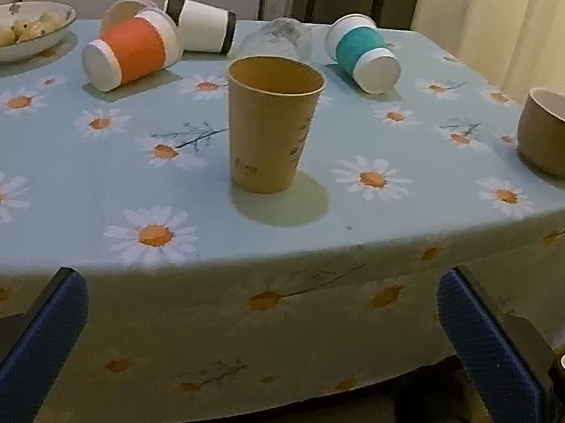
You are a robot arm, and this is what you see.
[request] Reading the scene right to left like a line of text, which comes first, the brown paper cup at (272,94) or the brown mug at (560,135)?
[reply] the brown mug
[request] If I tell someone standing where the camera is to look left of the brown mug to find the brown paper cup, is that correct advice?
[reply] yes
